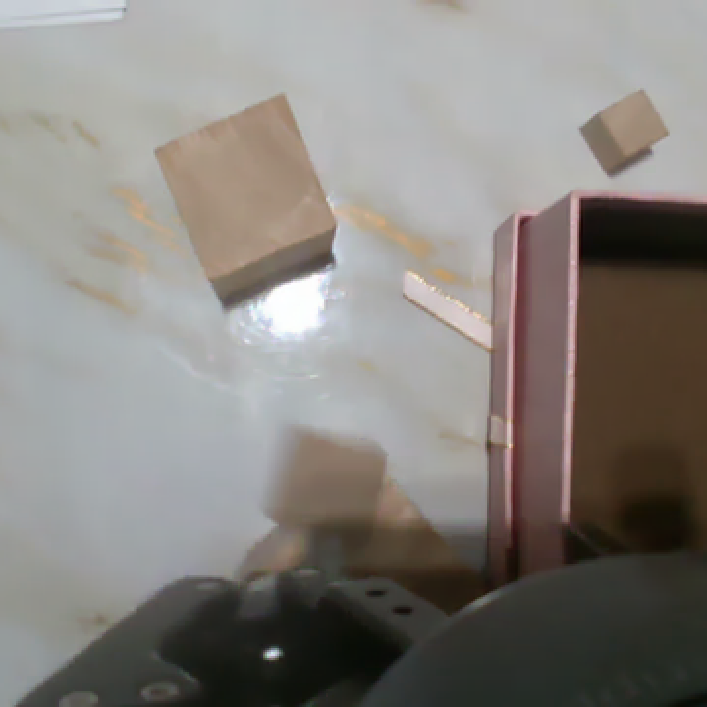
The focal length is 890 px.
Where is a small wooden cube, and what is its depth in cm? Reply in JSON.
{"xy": [623, 130], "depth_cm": 32.6}
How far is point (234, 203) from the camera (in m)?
0.296
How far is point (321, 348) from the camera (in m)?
0.344
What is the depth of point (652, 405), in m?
0.337
